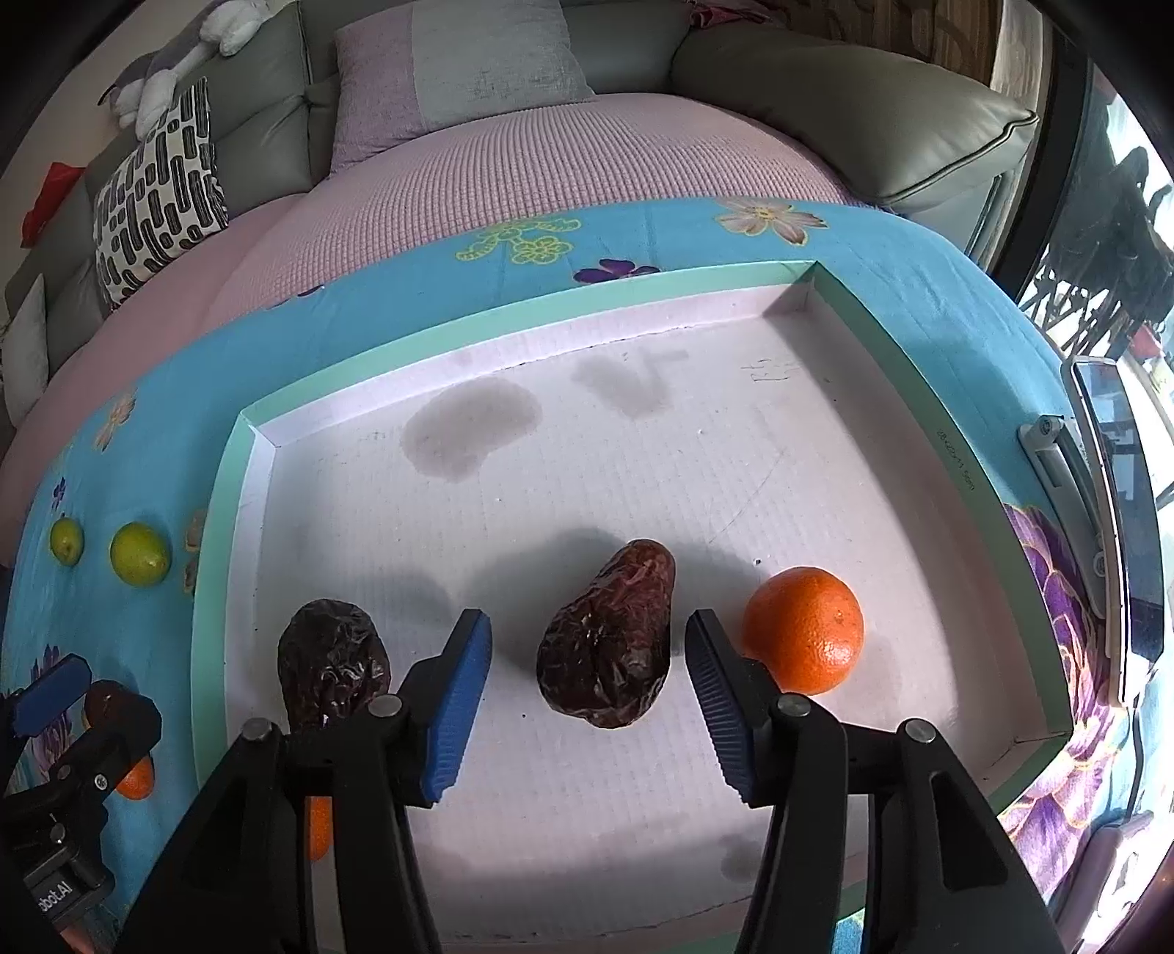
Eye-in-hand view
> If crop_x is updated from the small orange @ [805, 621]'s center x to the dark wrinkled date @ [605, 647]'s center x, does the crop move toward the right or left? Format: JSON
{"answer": "left"}
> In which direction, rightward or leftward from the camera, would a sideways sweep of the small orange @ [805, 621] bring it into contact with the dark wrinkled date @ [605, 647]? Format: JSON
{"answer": "leftward"}
